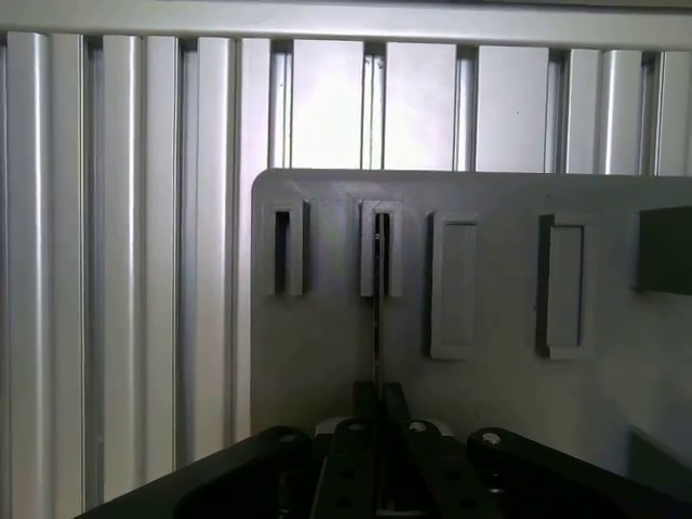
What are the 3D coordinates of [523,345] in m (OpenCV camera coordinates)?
(0.075, 0.034, 0.177)

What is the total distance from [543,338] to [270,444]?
0.406 feet

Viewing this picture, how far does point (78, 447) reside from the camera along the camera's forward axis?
0.602 feet

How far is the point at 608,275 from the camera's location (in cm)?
17.7

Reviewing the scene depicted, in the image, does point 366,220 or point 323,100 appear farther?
point 323,100

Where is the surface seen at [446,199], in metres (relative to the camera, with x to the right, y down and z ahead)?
(0.042, -0.027, 0.175)

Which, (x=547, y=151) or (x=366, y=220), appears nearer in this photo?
(x=366, y=220)

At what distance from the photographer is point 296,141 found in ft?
0.597

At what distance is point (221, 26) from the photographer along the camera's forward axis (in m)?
0.180

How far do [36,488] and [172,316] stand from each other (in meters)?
0.096

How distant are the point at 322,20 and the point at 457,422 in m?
0.180

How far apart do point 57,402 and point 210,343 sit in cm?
7.1

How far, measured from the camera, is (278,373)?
0.581 ft

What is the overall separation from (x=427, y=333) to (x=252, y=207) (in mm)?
89

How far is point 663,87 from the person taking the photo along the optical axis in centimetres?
18.3

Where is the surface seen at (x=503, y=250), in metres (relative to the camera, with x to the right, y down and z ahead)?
(0.065, -0.006, 0.176)

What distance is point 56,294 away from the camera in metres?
0.182

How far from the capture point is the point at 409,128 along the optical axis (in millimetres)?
182

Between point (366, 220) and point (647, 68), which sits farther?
point (647, 68)

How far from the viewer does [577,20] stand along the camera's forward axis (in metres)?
0.181
